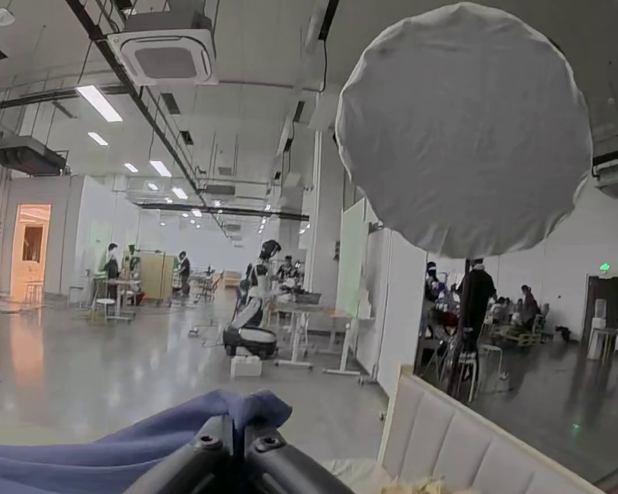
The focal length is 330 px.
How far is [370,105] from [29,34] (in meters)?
6.621

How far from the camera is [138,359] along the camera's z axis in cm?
332.3

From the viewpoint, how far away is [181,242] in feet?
24.007

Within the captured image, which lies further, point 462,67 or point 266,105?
point 266,105

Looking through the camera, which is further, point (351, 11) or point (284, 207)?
point (284, 207)

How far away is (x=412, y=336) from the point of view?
266.6 cm

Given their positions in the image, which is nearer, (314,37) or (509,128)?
(509,128)

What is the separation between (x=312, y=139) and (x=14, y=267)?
7.608m

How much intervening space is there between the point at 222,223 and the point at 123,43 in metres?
5.405

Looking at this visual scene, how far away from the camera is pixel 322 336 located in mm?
5843

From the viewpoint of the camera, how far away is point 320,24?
369.0cm

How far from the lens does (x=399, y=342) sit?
2.950 m

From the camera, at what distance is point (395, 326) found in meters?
3.111

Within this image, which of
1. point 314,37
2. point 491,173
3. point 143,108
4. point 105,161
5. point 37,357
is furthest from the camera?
point 105,161

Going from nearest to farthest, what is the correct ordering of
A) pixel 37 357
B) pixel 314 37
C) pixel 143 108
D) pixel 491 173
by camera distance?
pixel 491 173 → pixel 37 357 → pixel 314 37 → pixel 143 108

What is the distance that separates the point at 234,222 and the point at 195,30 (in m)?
5.551

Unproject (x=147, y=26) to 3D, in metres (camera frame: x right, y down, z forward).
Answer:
(-1.397, -2.182, 2.414)

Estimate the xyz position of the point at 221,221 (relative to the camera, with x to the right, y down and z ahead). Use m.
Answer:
(-2.070, -0.629, 7.630)

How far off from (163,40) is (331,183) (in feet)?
14.045

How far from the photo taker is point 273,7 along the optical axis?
14.000 ft

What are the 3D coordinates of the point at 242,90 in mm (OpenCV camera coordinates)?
(-1312, -3485, 6603)

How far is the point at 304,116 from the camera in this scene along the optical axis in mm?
7228

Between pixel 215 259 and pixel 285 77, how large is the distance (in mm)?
4445
